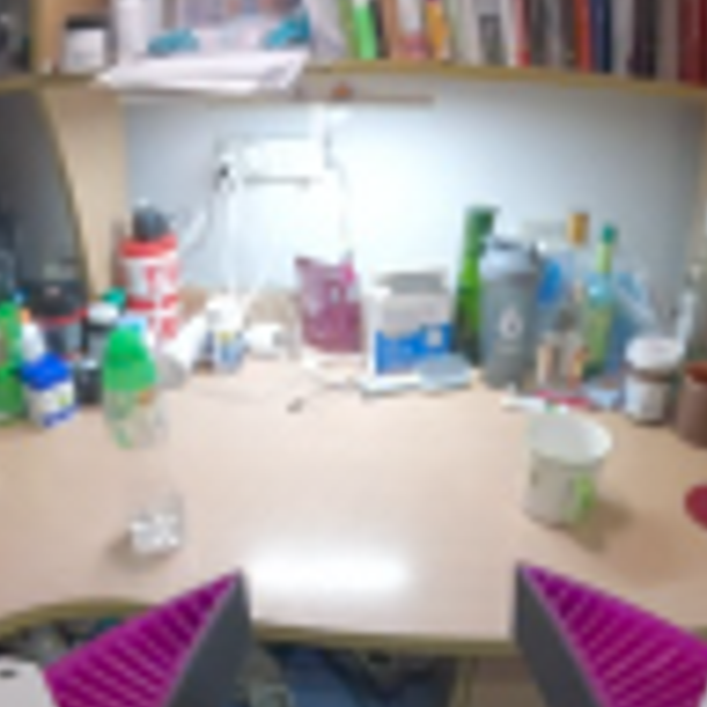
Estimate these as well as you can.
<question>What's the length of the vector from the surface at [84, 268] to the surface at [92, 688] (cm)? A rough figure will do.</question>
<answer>95 centimetres or so.</answer>
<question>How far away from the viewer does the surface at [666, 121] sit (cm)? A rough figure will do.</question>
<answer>The depth is 103 centimetres.</answer>
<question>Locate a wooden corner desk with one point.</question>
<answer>[335, 526]</answer>
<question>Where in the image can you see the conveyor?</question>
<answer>I can't see the conveyor here.</answer>
